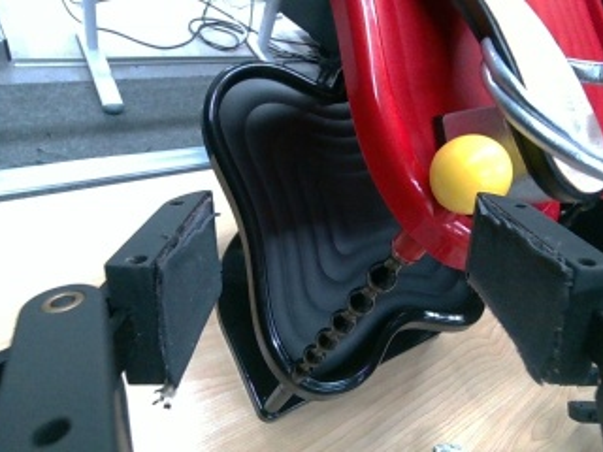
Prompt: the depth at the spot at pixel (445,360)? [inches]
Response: 20.0 in from the camera.

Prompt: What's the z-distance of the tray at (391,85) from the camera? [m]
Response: I'd estimate 0.179 m.

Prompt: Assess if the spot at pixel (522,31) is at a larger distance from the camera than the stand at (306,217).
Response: No.

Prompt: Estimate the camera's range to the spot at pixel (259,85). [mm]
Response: Close to 374 mm.

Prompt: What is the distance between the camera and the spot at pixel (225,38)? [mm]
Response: It's about 1985 mm away.

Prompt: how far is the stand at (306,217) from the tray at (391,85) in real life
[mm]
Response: I'd say 212 mm.

